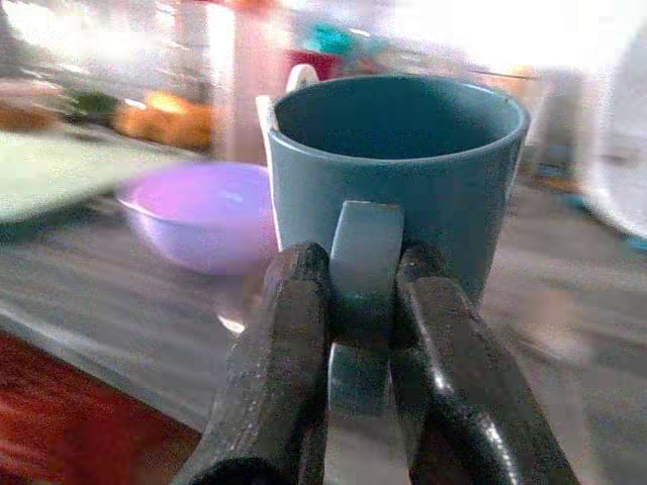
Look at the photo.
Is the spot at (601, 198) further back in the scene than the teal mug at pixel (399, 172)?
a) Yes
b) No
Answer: a) Yes
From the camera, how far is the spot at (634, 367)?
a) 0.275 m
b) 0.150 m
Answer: a) 0.275 m
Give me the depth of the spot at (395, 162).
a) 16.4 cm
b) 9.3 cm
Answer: b) 9.3 cm
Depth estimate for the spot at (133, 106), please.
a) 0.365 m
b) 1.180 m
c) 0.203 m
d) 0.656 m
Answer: d) 0.656 m
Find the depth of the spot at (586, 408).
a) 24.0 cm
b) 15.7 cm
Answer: a) 24.0 cm
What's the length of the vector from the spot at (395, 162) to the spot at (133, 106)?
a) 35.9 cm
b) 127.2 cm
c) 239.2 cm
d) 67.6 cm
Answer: d) 67.6 cm
